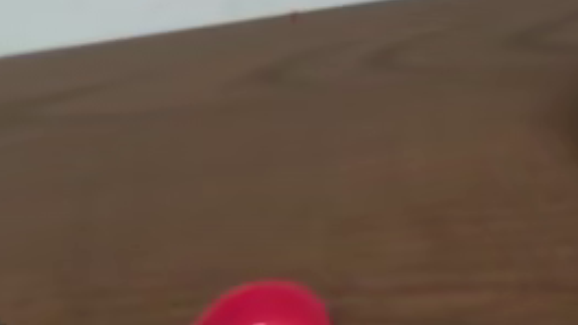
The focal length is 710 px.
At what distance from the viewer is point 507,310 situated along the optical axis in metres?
0.333

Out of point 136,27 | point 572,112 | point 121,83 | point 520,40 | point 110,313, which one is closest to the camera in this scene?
point 110,313

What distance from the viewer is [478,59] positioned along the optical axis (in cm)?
50.9

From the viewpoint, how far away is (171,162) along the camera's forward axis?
0.473 m

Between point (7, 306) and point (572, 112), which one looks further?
point (572, 112)

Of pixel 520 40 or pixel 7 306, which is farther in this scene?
pixel 520 40

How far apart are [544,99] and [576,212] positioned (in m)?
0.110

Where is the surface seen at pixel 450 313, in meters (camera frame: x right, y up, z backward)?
(0.078, -0.071, -0.340)

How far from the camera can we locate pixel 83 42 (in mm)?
634

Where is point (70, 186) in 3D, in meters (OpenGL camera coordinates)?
(-0.139, -0.014, -0.472)

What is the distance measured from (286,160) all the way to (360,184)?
0.181 feet

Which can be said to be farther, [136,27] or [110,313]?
[136,27]

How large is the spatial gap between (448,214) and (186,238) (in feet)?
0.486

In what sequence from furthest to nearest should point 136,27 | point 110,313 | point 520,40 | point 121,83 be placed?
point 136,27 → point 121,83 → point 520,40 → point 110,313

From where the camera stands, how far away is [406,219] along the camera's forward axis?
0.394 m

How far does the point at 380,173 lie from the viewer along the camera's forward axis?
1.406ft

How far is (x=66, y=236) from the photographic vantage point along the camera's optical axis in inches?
17.07

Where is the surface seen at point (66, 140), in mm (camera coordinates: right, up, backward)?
(-156, 17, -515)

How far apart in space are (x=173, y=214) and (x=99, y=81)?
0.191m

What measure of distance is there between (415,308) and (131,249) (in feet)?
0.546

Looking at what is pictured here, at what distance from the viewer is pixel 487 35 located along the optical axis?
53.2 cm

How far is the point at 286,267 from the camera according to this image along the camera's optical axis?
383 millimetres

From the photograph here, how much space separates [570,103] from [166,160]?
26.7cm
